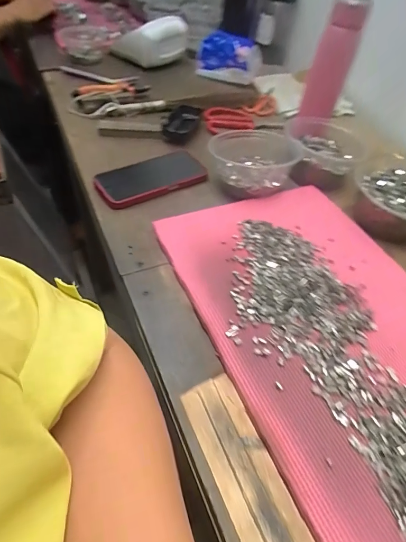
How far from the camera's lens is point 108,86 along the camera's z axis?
72.1 cm

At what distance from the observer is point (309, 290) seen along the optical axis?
38.1 centimetres

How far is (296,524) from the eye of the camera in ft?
0.843

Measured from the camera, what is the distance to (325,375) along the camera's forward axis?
0.323m

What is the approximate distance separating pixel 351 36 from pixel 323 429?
1.802 feet

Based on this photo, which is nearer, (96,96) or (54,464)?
(54,464)

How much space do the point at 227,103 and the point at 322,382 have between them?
0.600 metres

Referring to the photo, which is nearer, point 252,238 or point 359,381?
point 359,381

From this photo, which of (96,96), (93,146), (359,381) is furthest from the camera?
(96,96)

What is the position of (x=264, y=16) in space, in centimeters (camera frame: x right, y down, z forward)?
(15.6, -65.1, 86.1)

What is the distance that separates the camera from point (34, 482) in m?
0.146

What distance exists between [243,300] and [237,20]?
870mm

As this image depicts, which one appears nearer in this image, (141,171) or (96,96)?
(141,171)

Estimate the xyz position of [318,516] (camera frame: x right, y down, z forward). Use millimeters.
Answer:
(87, 185, 255)

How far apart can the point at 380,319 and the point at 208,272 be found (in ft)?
0.651

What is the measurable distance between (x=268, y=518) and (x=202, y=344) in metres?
0.154

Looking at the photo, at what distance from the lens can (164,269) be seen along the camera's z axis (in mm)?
414

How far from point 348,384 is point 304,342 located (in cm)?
5.4

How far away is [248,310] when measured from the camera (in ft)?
1.188

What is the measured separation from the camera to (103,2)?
3.715ft

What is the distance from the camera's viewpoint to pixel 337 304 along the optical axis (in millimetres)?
377

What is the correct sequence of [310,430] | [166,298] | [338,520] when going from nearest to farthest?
1. [338,520]
2. [310,430]
3. [166,298]

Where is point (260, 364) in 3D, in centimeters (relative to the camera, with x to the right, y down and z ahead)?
(5.6, 9.1, 32.8)
